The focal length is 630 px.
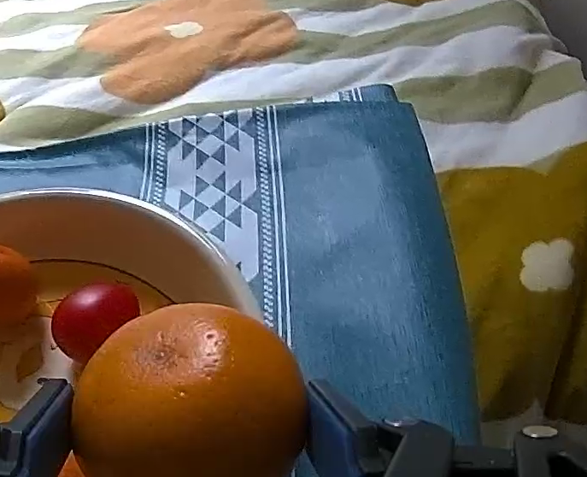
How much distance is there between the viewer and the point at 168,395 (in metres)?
0.115

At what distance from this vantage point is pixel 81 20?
85.4 centimetres

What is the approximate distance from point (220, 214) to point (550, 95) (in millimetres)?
472

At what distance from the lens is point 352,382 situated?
0.744ft

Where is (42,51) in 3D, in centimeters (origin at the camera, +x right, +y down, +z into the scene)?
(-33.4, -25.7, 79.2)

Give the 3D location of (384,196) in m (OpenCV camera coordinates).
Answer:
(0.042, -0.019, 0.291)

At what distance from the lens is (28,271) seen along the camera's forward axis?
0.793ft

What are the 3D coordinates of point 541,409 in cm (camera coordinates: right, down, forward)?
(20.4, 13.4, 47.5)

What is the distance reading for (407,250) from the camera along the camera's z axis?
0.267m

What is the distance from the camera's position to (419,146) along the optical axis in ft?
1.038

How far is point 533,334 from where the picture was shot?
475 mm

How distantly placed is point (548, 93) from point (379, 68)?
0.198 meters

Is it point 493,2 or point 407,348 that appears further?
point 493,2

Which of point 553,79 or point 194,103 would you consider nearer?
point 553,79

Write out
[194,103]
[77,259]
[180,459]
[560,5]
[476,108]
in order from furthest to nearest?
[560,5], [194,103], [476,108], [77,259], [180,459]

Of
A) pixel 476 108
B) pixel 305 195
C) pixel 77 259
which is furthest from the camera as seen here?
pixel 476 108

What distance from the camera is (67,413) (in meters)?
0.122

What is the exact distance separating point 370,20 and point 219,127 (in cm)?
53.7

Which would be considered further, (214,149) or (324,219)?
(214,149)

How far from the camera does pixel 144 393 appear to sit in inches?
4.54

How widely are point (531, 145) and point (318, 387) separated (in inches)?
20.63

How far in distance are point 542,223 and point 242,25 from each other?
0.484 m

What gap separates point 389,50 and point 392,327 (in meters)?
0.567
